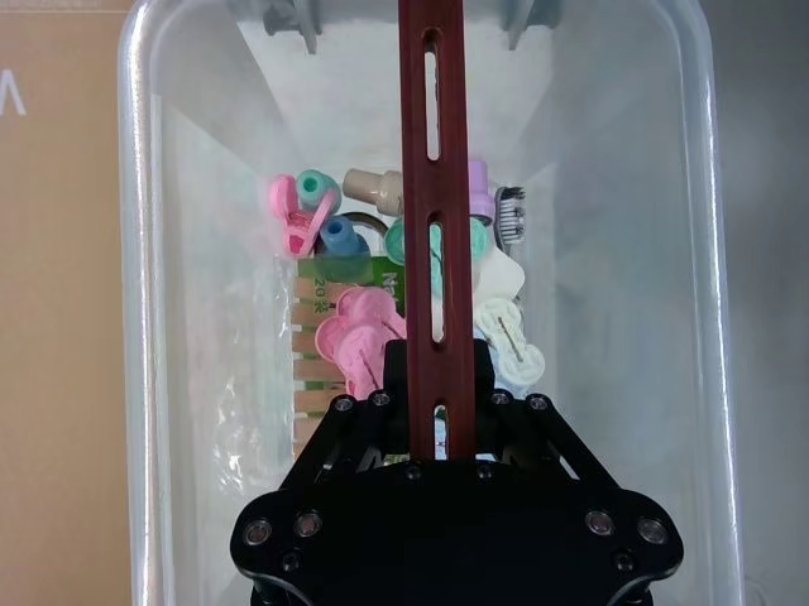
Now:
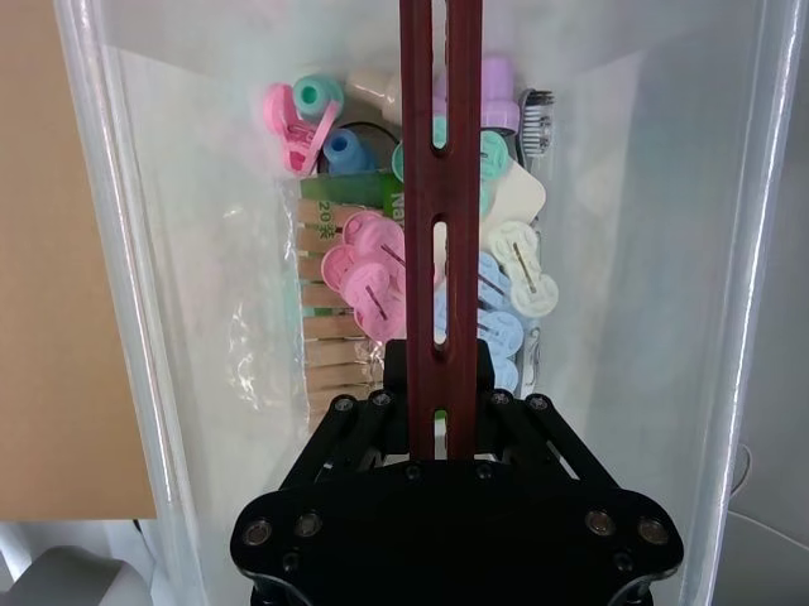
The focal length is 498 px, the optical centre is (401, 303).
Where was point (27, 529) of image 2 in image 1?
out of view
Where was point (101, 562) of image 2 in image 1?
out of view
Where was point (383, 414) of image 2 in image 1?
on the gripper
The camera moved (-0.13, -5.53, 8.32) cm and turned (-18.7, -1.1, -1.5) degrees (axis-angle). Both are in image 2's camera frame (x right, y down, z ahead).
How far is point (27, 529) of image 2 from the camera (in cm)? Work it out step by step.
Same point in image 1: out of view, so can't triangulate
Depth by eye: about 61.2 cm
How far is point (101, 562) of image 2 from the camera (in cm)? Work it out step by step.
Same point in image 1: out of view, so can't triangulate
Depth by eye: about 50.6 cm
